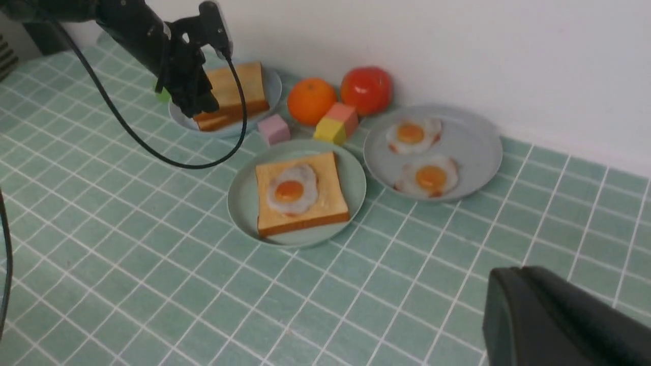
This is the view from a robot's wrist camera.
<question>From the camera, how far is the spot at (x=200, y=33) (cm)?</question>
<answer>62.2 cm.</answer>
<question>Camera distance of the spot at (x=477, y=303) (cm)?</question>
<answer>50.1 cm.</answer>
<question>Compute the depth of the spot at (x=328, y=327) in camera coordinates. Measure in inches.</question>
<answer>19.8 in.</answer>
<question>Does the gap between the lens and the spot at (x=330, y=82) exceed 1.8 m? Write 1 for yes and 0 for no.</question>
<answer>0</answer>
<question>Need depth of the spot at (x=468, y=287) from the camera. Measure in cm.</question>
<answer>51.4 cm.</answer>
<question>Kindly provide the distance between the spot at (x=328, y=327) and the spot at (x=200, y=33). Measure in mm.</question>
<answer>417 mm.</answer>
